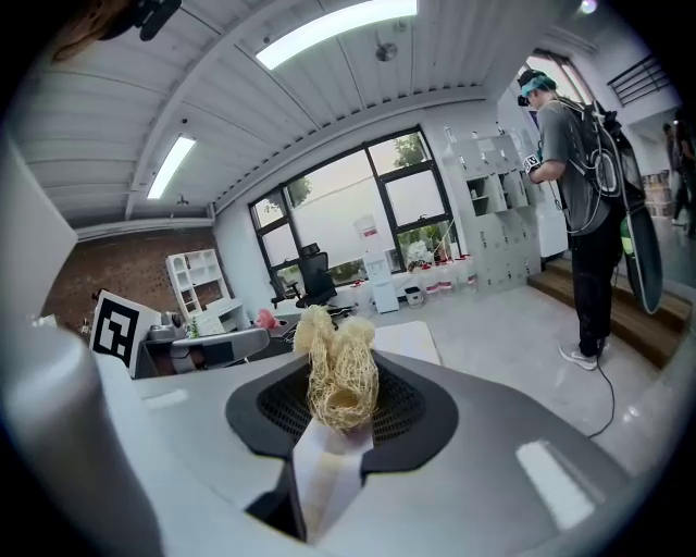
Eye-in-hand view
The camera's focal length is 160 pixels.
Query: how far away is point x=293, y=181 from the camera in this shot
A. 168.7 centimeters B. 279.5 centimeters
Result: B. 279.5 centimeters
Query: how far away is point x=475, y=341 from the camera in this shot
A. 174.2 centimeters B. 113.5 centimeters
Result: B. 113.5 centimeters
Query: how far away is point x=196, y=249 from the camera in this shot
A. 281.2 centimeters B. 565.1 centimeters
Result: A. 281.2 centimeters
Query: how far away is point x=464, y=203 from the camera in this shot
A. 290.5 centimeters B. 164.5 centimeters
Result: B. 164.5 centimeters
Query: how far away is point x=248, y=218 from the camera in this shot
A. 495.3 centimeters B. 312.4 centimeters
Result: B. 312.4 centimeters
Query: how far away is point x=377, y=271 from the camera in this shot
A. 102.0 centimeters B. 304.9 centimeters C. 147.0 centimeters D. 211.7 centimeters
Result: D. 211.7 centimeters
